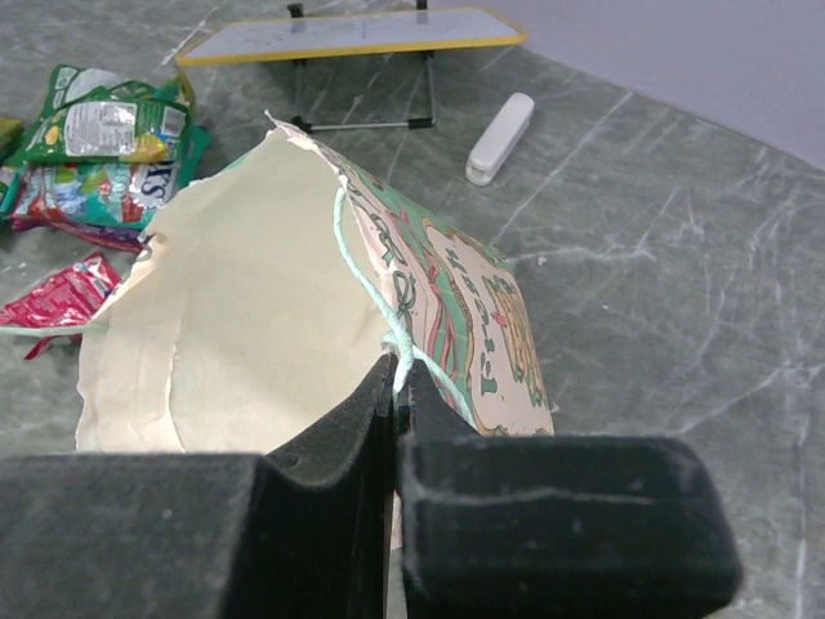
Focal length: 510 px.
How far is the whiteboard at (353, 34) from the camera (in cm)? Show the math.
Actual size: about 29.8 cm
Edges: (191, 45), (513, 24)
Size in pixels = sqrt((513 - 191)^2 + (45 - 24)^2) = 323 px
Distance from the camera = focal length * actual size / size in pixels = 510 * 29.8 / 323 = 47.1 cm
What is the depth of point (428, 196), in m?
0.529
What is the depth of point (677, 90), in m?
0.572
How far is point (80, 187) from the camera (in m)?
0.445
